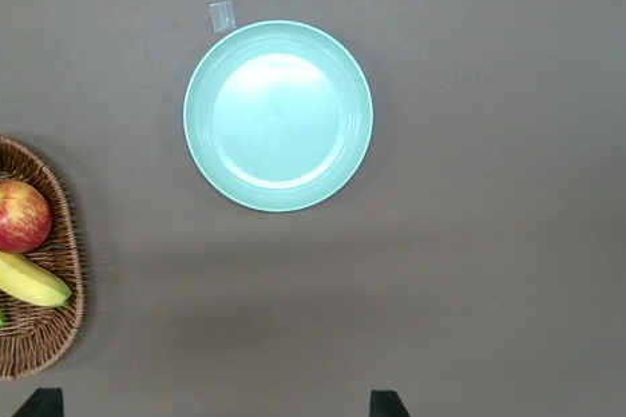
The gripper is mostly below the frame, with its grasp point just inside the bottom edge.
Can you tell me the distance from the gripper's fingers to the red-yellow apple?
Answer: Roughly 43.2 centimeters.
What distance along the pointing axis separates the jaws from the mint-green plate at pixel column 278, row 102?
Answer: Roughly 40.9 centimeters.
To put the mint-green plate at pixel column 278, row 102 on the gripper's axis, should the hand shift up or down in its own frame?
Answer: Up.
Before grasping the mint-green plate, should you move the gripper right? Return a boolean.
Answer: True
